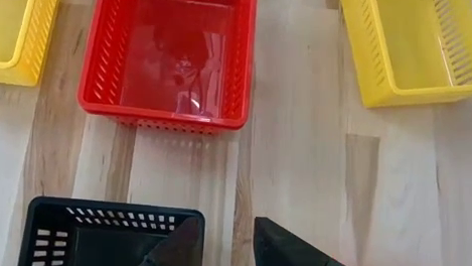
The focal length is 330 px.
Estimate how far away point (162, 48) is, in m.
0.30
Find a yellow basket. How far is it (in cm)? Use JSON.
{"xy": [437, 41], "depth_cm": 32.0}
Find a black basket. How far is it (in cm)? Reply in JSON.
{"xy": [91, 239], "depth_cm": 25.8}
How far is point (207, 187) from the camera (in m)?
0.27
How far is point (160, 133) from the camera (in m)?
0.28
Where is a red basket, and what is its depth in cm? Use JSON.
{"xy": [169, 67], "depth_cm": 29.3}
